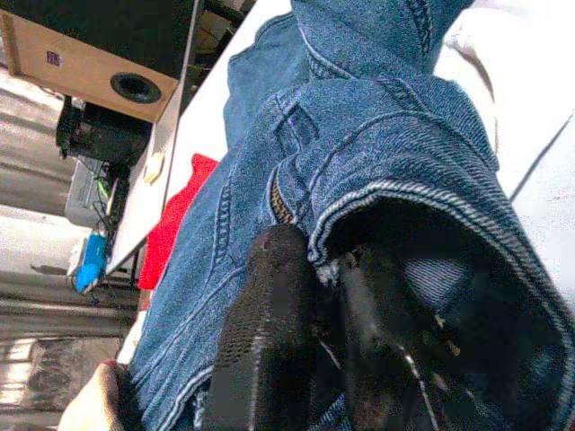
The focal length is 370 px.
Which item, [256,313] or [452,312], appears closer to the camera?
[256,313]

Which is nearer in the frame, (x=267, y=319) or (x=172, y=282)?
(x=267, y=319)

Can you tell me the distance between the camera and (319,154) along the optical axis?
9.8 cm

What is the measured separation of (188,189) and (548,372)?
44.8cm

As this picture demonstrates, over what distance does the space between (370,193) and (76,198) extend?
4.354 ft

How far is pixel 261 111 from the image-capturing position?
0.495ft

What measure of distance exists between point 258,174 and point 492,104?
0.305 feet

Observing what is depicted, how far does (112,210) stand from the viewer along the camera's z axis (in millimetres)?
1099

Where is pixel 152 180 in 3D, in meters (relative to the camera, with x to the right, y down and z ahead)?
(-0.290, -0.074, 0.777)

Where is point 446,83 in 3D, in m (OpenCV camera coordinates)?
(0.054, -0.045, 0.123)

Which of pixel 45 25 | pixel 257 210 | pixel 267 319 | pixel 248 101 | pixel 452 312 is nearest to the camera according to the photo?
pixel 267 319

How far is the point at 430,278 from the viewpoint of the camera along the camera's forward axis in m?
0.086

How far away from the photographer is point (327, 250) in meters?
0.078

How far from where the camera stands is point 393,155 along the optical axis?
0.072 meters

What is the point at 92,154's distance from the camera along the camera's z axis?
1072 millimetres

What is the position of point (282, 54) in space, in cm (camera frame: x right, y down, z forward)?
(-0.5, -13.9, 31.2)

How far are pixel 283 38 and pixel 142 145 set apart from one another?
77.6 cm

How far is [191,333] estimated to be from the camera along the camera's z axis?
125 millimetres

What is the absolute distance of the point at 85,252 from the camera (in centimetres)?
115.0

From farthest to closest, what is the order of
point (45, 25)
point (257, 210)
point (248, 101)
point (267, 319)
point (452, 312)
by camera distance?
point (45, 25) → point (248, 101) → point (257, 210) → point (452, 312) → point (267, 319)

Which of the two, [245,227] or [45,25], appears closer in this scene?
[245,227]

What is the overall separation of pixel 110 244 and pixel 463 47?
1.181m

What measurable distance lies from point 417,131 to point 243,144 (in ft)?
0.292
